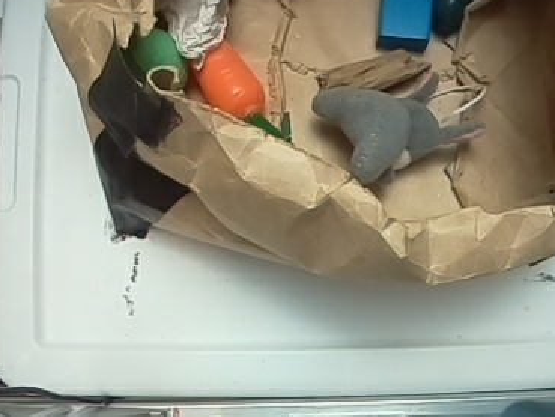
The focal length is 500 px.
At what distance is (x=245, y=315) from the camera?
0.880 feet

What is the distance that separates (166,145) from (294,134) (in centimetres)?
11.9

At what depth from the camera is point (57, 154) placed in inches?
11.35

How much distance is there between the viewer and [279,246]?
18.8 centimetres

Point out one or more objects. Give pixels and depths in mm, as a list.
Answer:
- bag [275, 205]: 173 mm
- carrot [227, 80]: 267 mm

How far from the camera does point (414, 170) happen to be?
28.0cm

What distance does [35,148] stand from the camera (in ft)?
0.949

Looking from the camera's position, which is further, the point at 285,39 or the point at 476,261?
the point at 285,39

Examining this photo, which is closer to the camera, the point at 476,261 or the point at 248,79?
the point at 476,261

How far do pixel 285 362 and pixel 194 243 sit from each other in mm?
82

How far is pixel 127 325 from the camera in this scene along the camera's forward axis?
0.269 meters

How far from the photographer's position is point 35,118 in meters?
0.293

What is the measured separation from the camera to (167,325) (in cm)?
26.8

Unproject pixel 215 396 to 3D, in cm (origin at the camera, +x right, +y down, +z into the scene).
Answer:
(-3.4, 10.2, 26.0)

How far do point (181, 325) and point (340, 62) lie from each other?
17.5 centimetres

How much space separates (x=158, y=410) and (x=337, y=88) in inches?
7.94

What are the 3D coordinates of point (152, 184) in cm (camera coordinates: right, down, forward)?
(-5.6, -1.1, 22.5)
